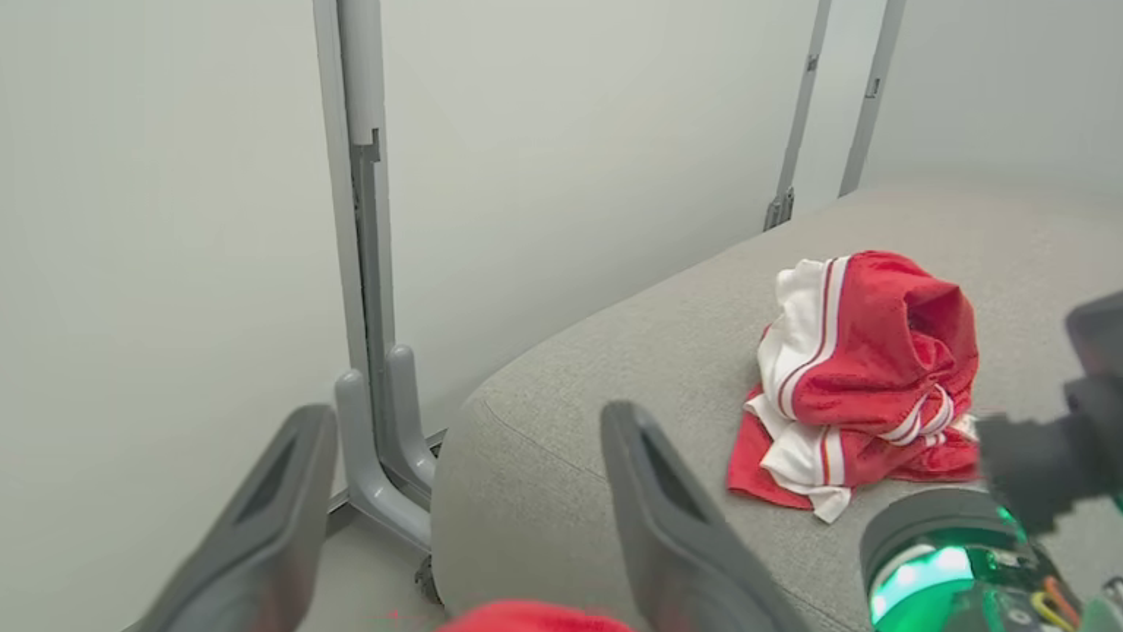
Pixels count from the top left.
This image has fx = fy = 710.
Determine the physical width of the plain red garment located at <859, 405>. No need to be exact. ~16 cm.
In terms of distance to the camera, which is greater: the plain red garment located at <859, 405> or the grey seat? The grey seat.
